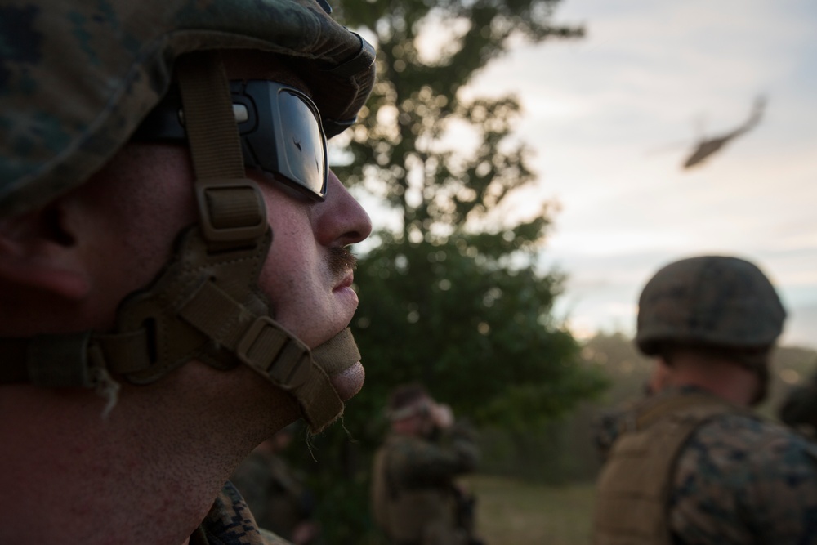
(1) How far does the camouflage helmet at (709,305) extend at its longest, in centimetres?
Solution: 26.0 cm
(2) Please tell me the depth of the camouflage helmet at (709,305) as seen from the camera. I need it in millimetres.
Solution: 1935 mm
